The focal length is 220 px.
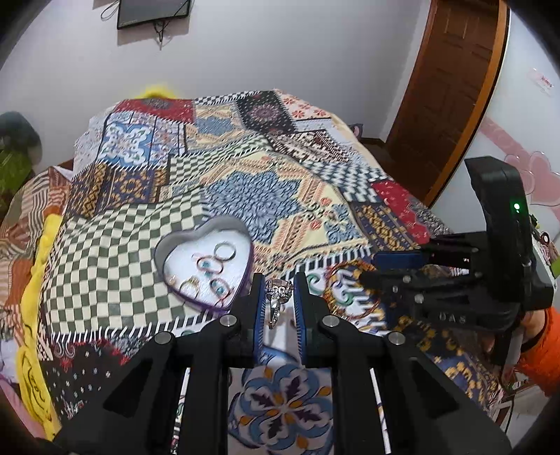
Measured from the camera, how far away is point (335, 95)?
143.7cm

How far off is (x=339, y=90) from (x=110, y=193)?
169.9 cm

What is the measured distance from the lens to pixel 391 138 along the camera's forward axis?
1842 millimetres

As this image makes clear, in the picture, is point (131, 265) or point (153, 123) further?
point (153, 123)

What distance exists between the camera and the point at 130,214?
0.813 ft

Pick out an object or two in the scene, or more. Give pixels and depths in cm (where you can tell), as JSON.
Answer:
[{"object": "wooden door", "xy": [451, 91]}, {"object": "large stone", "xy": [278, 290]}, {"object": "patchwork bedspread", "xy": [266, 189], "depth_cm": 28.9}, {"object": "yellow cloth", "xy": [34, 297]}, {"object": "purple heart-shaped tin", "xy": [206, 259], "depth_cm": 19.8}]

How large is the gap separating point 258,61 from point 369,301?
4.609 feet

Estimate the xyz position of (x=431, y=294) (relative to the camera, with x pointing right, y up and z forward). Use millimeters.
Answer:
(107, -49, 119)

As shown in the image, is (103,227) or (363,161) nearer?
(103,227)

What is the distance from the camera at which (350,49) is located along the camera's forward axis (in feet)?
3.735

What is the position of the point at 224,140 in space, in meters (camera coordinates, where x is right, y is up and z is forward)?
(-0.133, 0.201, 0.472)

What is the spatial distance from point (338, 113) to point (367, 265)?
5.723 ft

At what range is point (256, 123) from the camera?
585 mm

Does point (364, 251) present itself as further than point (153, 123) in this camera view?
No

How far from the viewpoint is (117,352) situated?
0.132m

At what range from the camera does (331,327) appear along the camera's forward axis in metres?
0.075

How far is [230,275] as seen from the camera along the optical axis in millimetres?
186

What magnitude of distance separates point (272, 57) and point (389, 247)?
1.367 metres
